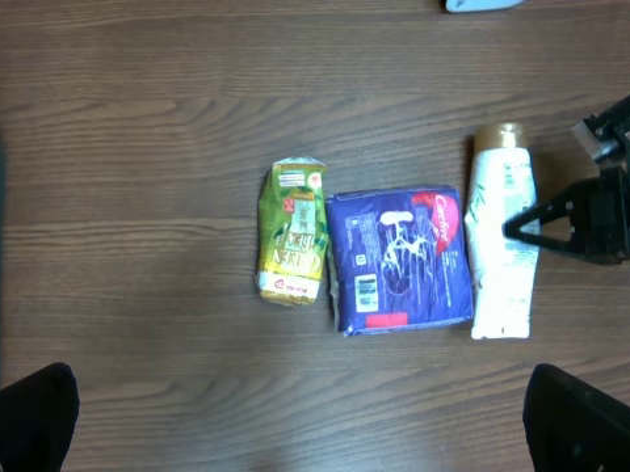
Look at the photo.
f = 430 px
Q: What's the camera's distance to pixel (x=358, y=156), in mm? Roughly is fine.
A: 446 millimetres
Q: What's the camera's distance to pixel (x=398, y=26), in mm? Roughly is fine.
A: 457 millimetres
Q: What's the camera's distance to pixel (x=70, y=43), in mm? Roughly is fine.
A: 423 millimetres
